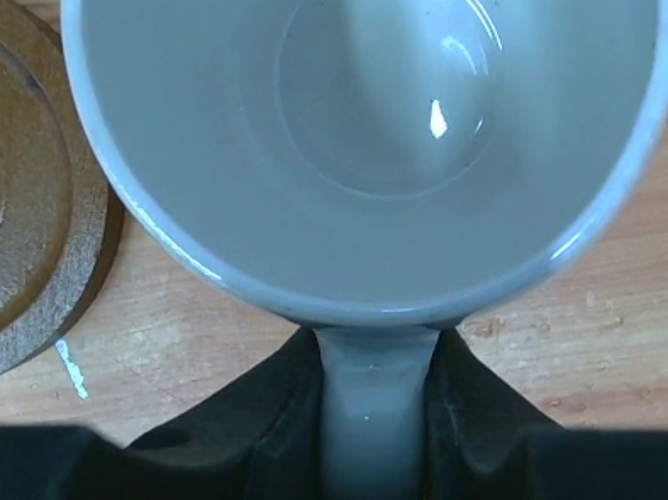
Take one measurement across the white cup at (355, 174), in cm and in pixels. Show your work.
Physical span ≈ 7.2 cm
Endpoints: (109, 174), (638, 174)
Span in the image = 638 - 109 = 529 px
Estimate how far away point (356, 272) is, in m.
0.108
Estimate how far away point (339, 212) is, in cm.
13.0
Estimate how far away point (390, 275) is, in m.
0.107
